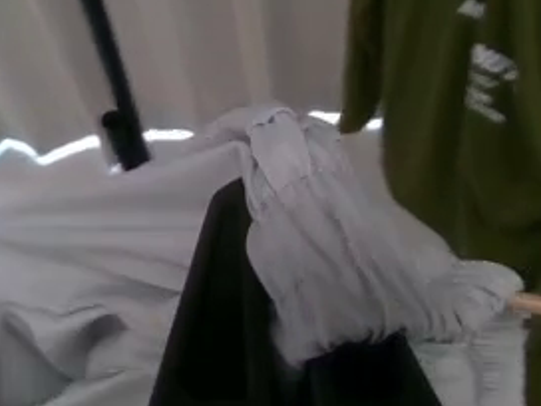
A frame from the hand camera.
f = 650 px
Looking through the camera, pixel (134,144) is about 0.7 meters away.
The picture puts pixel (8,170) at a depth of 1.6 meters.
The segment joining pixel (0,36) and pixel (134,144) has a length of 0.8 meters.
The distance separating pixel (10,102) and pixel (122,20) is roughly 0.4 meters.
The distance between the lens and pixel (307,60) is 1.5 meters.
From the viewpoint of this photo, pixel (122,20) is 1.4 meters away.
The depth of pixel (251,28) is 1.4 meters.
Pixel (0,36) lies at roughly 1.3 meters from the camera.
